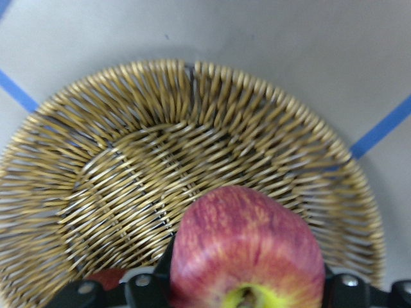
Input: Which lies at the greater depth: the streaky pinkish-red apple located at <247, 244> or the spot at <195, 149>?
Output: spot at <195, 149>
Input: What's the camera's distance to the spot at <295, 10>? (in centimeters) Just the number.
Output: 18.1
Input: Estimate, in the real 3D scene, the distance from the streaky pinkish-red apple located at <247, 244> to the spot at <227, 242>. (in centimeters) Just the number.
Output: 0.7
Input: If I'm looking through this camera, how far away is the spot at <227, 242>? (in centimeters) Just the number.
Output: 10.5
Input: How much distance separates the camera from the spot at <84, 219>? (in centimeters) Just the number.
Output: 21.1
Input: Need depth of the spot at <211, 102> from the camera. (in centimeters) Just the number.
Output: 17.8
